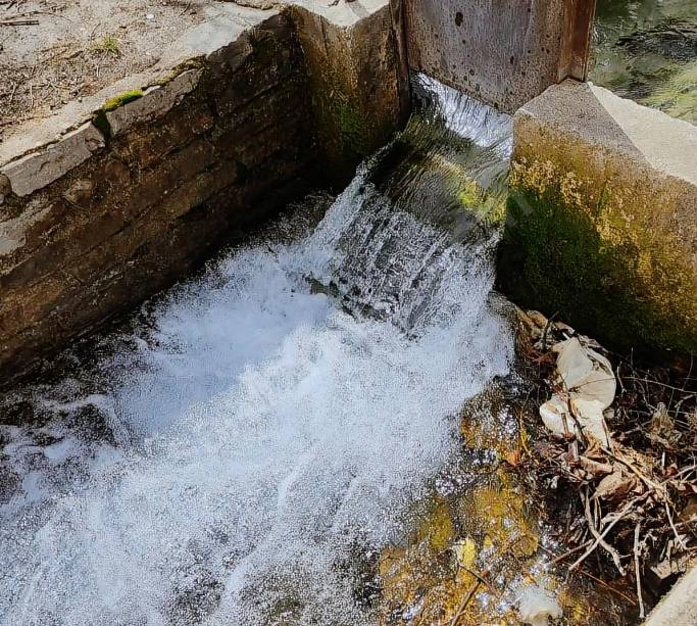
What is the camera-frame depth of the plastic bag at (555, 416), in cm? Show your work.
Edge pixels: (554, 394), (571, 437)
Physical span across the view ≈ 23.0 cm
Span in pixels = √((571 − 554)² + (437 − 394)²) = 46 px
Focal length ≈ 660 px
Depth = focal length × physical span ÷ span in pixels = 660 × 23.0 ÷ 46 = 330.0 cm
